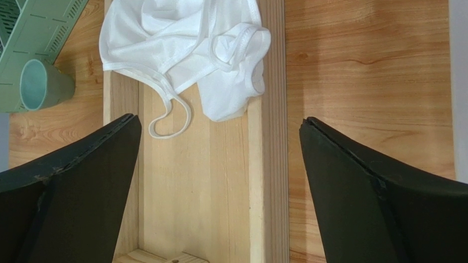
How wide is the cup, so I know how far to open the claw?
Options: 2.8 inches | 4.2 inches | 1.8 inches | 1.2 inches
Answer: 2.8 inches
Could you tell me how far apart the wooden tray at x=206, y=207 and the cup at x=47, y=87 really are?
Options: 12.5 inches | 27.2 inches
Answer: 12.5 inches
